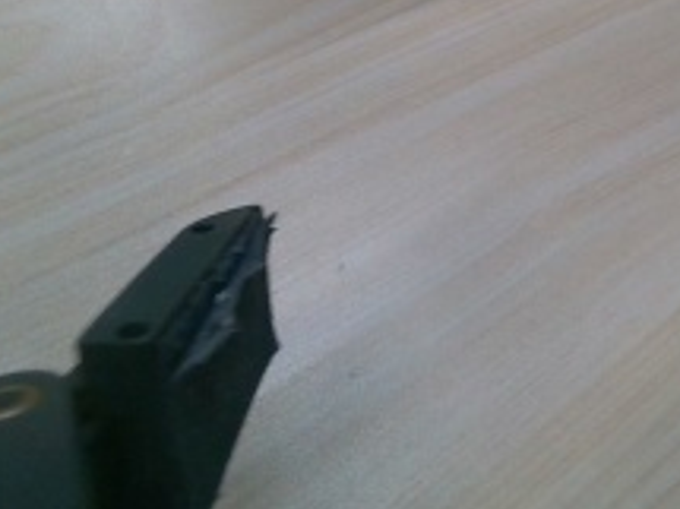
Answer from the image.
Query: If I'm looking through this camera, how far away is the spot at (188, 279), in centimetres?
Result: 8.0cm
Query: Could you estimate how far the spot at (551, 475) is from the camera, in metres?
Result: 0.141m
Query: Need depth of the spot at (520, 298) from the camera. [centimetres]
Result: 15.8cm
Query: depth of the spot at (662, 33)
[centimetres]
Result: 21.1cm
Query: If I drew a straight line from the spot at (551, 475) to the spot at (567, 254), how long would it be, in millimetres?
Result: 54mm
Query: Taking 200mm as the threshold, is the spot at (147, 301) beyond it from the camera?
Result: nope
